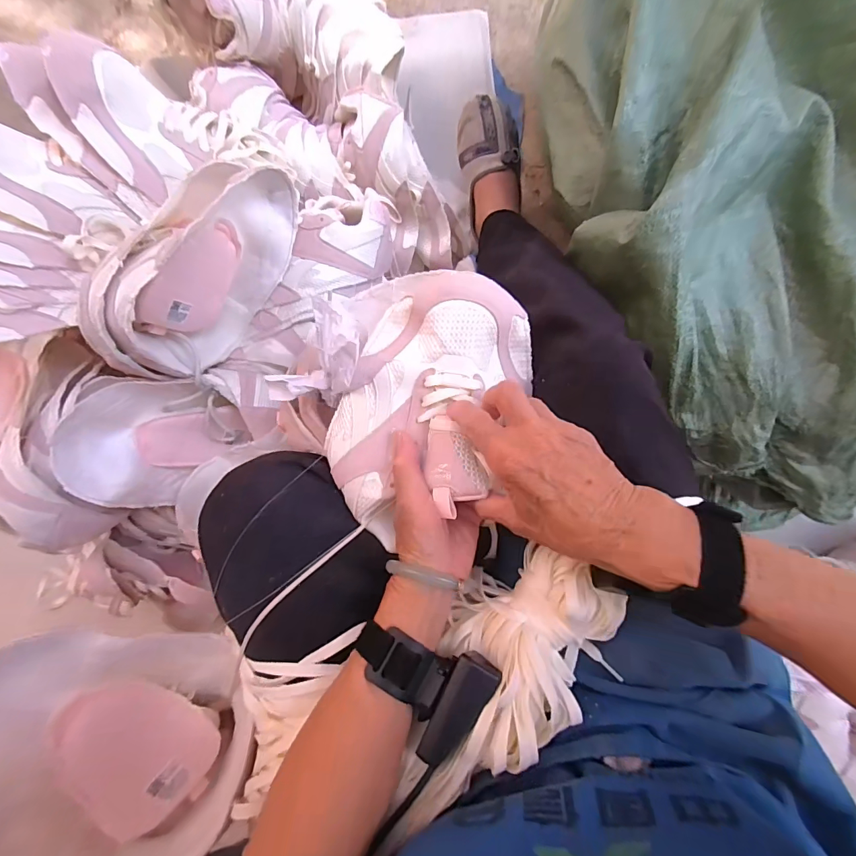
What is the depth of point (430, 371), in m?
0.296
